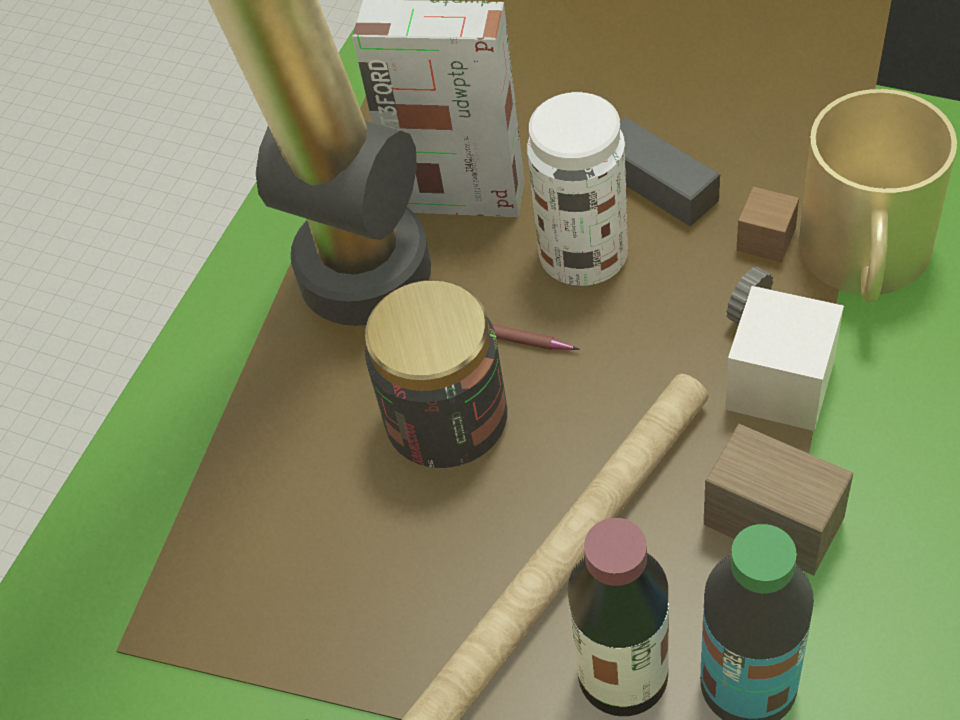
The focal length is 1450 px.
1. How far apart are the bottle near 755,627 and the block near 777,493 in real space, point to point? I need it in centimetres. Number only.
13.0
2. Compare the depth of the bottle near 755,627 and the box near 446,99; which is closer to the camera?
bottle
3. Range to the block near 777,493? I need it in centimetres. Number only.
81.3
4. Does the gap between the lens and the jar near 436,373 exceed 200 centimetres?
No.
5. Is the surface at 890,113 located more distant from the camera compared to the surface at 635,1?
No.
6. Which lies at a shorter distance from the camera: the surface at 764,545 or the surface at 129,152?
surface at 764,545
